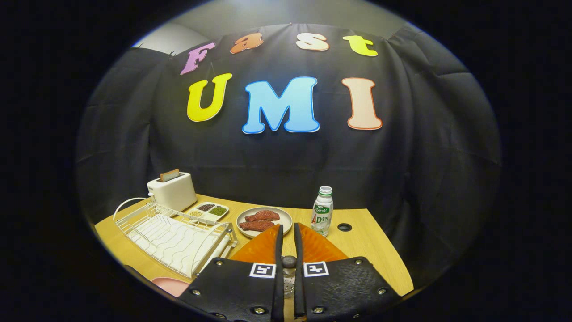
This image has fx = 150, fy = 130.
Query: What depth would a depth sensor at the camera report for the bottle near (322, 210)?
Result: 378 mm
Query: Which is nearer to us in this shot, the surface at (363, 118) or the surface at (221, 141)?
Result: the surface at (363, 118)
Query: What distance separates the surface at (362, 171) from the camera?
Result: 590 mm
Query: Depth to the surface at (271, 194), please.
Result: 661 mm
